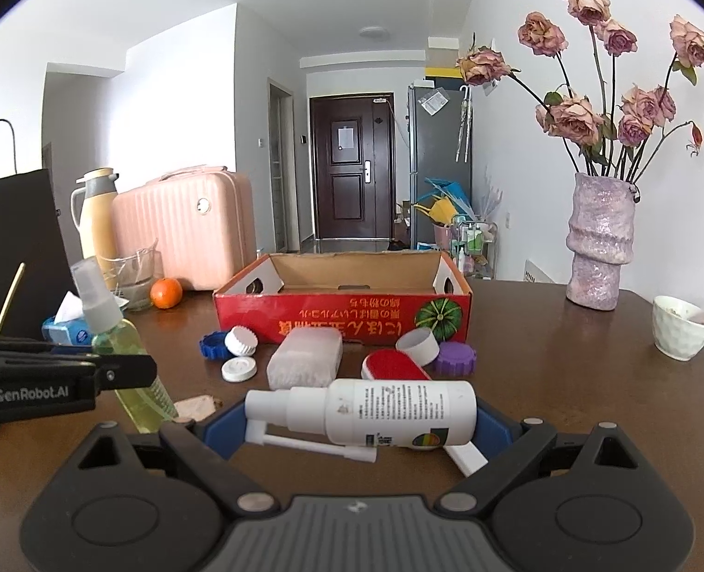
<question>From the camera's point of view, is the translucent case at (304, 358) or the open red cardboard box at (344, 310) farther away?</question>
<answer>open red cardboard box</answer>
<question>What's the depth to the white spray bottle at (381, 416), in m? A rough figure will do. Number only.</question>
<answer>0.12</answer>
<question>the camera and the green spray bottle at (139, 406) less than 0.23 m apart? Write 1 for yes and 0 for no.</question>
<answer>1</answer>
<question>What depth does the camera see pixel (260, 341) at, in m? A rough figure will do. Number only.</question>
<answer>0.44</answer>
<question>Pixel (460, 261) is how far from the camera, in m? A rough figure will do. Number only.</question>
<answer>2.06</answer>
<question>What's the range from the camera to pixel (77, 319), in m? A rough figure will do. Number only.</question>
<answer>0.42</answer>
